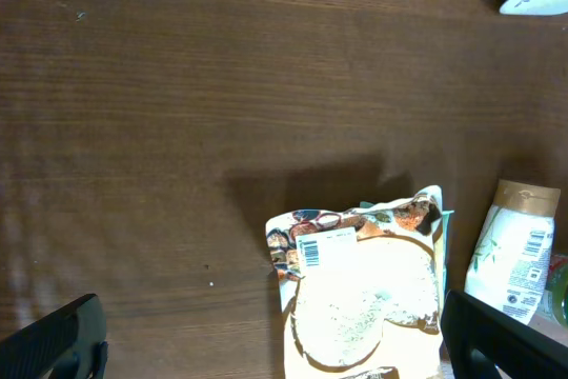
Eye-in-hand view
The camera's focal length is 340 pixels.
How far to go forward till I'm level with the gold cap at column 523, row 198?
A) 122 millimetres
B) 202 millimetres
Answer: B
Is the separation between the small barcode at column 310, row 247 and the tool tip below 100 millimetres?
A) No
B) Yes
Answer: A
Is the gripper currently to the right of the gold cap at column 523, row 198, so that it must move left?
A) No
B) Yes
Answer: A
